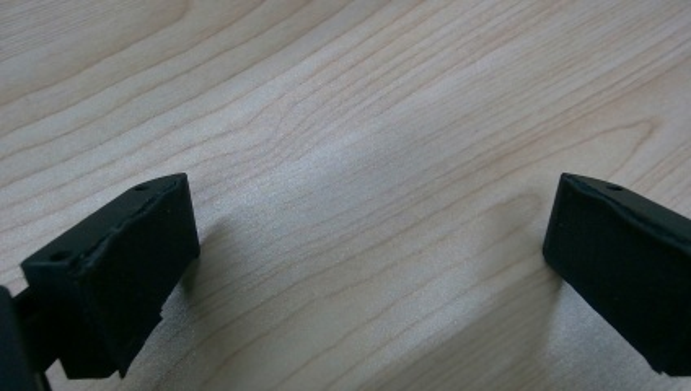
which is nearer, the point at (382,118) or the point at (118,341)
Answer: The point at (118,341).
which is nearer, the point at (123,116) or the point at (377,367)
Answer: The point at (377,367).
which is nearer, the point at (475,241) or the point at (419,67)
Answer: The point at (475,241).
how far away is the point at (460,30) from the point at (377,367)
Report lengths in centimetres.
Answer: ~11.4 cm.
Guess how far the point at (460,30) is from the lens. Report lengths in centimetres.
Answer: ~12.6 cm.
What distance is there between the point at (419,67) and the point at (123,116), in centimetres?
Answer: ~9.7 cm.
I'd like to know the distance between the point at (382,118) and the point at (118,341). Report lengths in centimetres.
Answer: ~8.7 cm.
